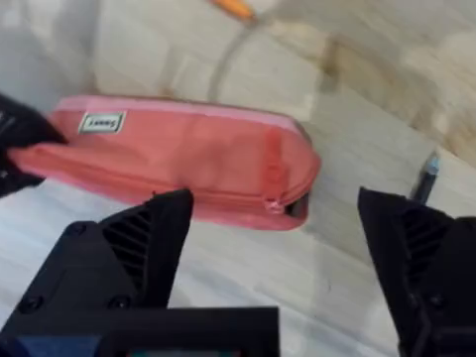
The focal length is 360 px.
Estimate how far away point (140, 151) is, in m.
0.26
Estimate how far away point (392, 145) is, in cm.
32.3
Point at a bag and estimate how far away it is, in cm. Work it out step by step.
Position in the image: (151, 147)
Opposite edges: (67, 140), (313, 178)
Size in the image = √((313 - 67)² + (178 - 140)²) = 249 px
True size ≈ 19.1 cm
Depth = focal length · true size / size in the image = 360 · 19.1 / 249 = 27.6 cm
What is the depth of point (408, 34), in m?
0.29
